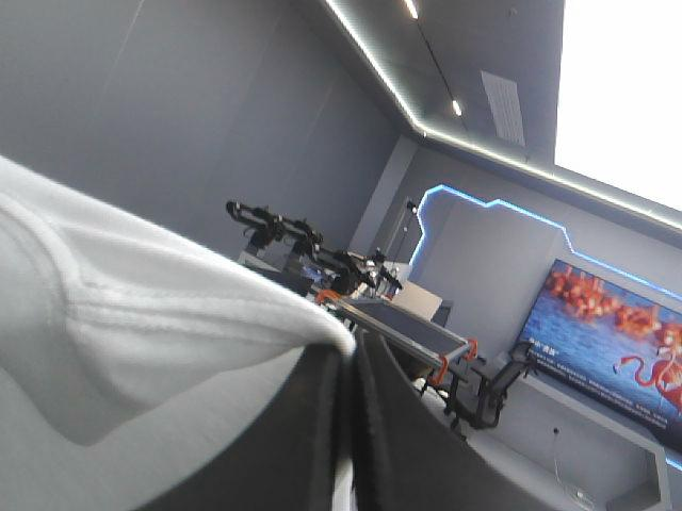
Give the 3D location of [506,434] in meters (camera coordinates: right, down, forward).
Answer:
(1.074, 1.315, 3.415)

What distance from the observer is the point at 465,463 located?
0.230 ft

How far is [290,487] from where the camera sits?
0.063 m

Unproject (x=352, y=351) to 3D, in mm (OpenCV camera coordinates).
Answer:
(3, 24, 106)

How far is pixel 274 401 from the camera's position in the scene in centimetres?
8.7

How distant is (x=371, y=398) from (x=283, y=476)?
26 mm

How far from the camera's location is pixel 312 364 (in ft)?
0.328

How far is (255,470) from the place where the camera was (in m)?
0.068

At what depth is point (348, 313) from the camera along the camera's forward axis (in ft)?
7.672

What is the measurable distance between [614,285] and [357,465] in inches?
160.88

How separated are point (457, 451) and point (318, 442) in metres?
0.020

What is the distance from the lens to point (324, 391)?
0.090 metres

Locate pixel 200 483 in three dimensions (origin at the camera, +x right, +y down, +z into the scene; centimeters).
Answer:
(-1.7, 3.1, 6.4)

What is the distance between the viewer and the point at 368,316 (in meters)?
2.339

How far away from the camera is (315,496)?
0.061 metres
